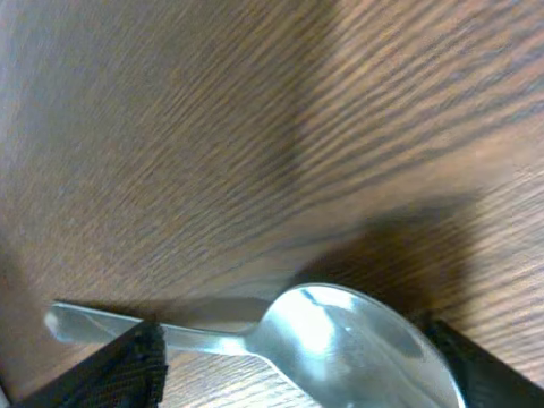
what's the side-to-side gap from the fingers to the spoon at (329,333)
1.1 cm right
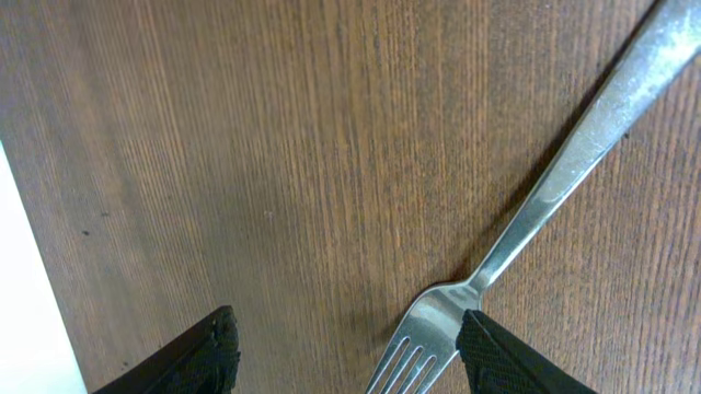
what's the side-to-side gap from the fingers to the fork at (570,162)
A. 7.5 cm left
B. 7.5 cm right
B
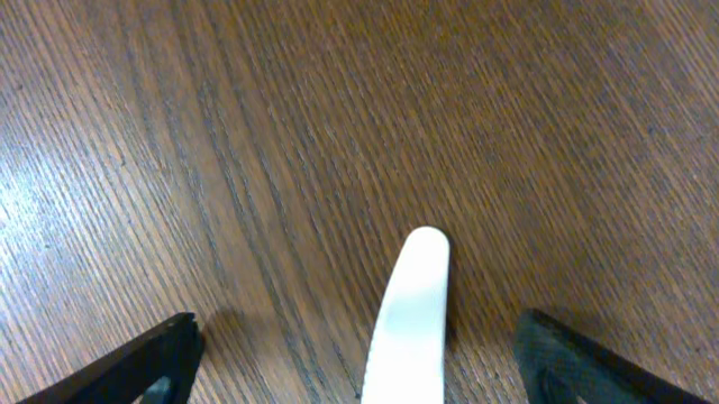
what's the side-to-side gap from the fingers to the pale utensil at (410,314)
1.4 cm right
